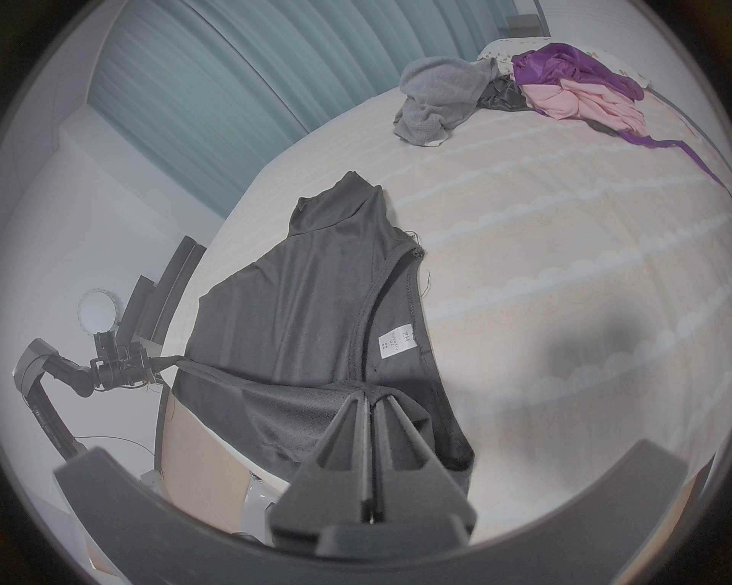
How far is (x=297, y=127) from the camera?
1.193 meters

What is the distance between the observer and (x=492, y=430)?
97 mm

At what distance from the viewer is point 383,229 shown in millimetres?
194

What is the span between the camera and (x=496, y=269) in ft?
0.474

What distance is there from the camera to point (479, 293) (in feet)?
0.472

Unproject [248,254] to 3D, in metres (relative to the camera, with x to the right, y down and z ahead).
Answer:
(-0.283, -0.091, 0.430)

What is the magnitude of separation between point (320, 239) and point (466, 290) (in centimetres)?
20.9

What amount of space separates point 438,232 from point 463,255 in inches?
1.55

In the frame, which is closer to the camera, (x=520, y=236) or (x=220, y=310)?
(x=520, y=236)

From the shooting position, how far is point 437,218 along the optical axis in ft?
0.651

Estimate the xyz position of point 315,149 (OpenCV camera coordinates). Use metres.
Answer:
(-0.187, -0.543, 0.636)

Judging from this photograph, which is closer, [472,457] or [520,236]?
[472,457]

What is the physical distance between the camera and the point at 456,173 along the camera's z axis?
0.216m

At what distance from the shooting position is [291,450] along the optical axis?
0.138m

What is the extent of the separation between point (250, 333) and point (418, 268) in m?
0.253

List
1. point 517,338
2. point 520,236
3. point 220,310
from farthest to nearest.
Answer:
1. point 220,310
2. point 520,236
3. point 517,338

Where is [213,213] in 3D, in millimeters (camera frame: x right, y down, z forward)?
(-1914, -995, 2003)

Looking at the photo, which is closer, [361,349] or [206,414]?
[361,349]

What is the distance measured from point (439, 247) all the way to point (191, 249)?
8.556 feet

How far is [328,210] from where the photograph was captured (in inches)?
11.91

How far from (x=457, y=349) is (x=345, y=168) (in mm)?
409

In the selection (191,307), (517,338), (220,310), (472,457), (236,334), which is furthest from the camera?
(191,307)

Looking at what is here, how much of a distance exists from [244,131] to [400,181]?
183.6cm
